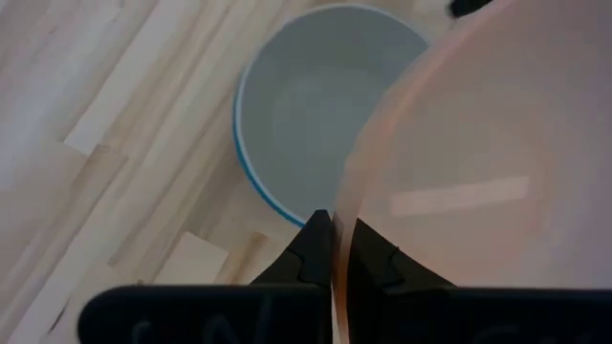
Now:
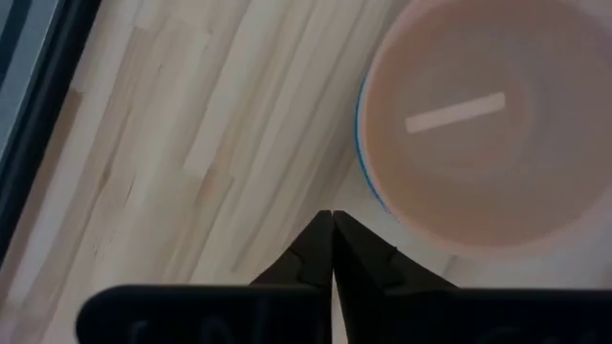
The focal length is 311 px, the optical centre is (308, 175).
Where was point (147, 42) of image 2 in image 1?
[40, 0]
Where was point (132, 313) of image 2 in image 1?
on the gripper
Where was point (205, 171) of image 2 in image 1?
[93, 147]
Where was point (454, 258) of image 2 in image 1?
hidden
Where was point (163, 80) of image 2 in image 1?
[56, 44]
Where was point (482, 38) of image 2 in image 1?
[372, 51]
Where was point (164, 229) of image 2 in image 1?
[27, 211]
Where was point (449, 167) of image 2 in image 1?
[345, 164]
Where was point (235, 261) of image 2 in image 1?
[117, 250]
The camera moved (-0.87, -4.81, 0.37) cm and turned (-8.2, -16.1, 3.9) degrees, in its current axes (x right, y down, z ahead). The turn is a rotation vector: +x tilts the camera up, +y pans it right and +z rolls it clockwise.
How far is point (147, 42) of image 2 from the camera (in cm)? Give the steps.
In image 1: (40, 0)
Lens distortion: small
Without the rotation = (40, 0) rotated by (8.2, 16.1, -3.9) degrees = (140, -10)
Disparity in y = -10 - 42 = -52 px
Pixels from centre = -10 - 175 = -185 px
Depth = (focal length × move down - pixels from centre × move ahead) / disparity = (311 × (-4.81) - (-185) × 0.37) / (-52) = (-1495.91 - (-68.45)) / (-52) = -1427.46 / (-52) = 27.5 cm
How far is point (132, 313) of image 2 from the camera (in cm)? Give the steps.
In image 1: it moves with the camera, so can't triangulate
Estimated depth ≈ 3.5 cm
